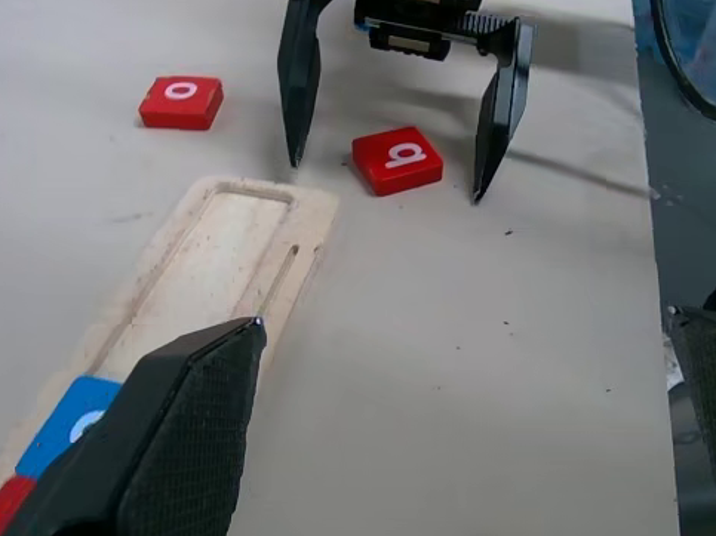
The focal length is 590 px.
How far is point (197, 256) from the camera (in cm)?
20.8
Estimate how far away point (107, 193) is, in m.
0.230
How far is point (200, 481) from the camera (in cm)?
7.4
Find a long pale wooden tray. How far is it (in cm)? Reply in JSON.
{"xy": [240, 245], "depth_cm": 21.3}
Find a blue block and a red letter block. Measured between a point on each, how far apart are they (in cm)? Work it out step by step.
Blue block: at (88, 396), depth: about 16.0 cm
Red letter block: at (398, 160), depth: about 24.0 cm
Difference across the image: about 11.9 cm
Depth difference = 24.0 - 16.0 = 8.0 cm
Distance = sqrt(difference across the image^2 + depth difference^2) = sqrt(11.9^2 + 8.0^2) = 14.3 cm
